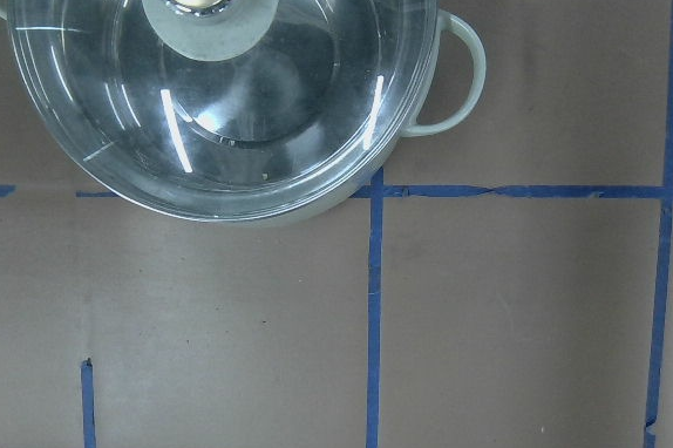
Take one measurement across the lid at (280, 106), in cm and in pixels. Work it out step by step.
Real span: about 21.6 cm
Endpoints: (36, 106), (413, 106)
Span in the image = 413 - 36 = 377 px
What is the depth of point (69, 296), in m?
0.457
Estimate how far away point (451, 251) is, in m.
0.448
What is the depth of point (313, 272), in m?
0.452
